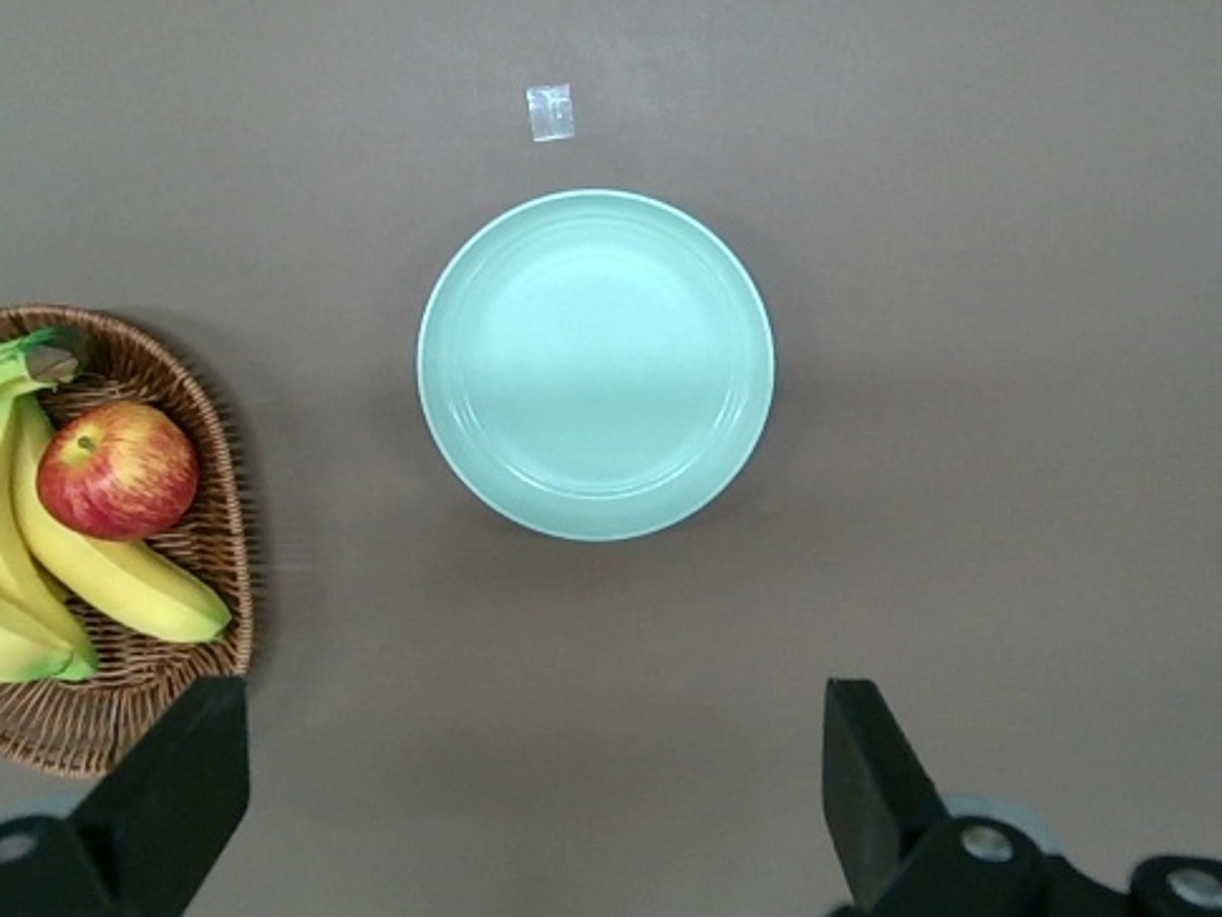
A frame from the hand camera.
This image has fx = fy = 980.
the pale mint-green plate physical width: 20 cm
